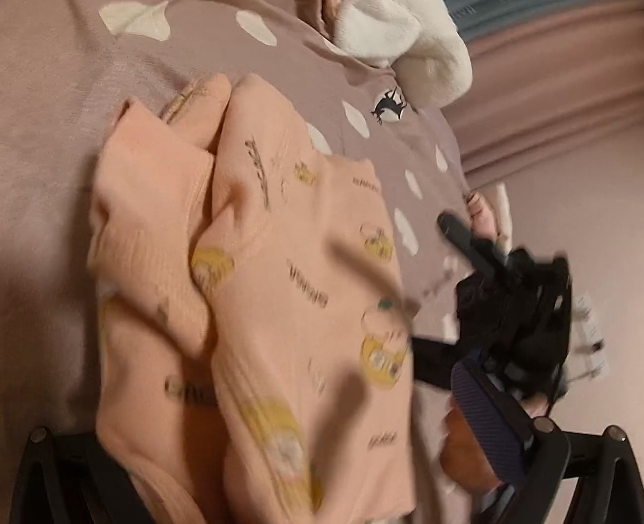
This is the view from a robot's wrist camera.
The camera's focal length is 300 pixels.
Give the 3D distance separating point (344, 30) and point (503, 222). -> 656 mm
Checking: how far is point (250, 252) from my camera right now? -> 101 mm
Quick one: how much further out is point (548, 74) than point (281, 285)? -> 822 mm
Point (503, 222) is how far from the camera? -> 738 mm
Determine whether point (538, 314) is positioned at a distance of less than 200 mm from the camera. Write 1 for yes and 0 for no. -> 1
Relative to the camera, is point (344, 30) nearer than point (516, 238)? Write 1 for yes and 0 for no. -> 1
